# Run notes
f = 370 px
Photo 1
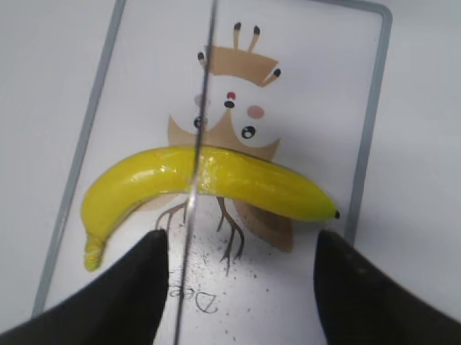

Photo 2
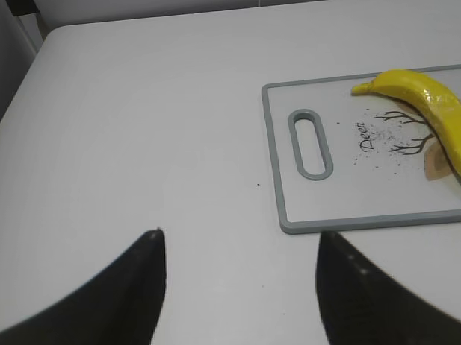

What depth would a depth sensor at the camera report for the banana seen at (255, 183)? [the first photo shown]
25.0 centimetres
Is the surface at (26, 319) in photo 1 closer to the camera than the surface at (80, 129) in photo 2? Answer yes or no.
Yes
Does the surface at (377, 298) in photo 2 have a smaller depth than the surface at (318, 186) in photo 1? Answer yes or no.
Yes
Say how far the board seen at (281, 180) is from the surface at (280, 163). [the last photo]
2.4 centimetres
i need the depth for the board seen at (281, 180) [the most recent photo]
40.6 centimetres
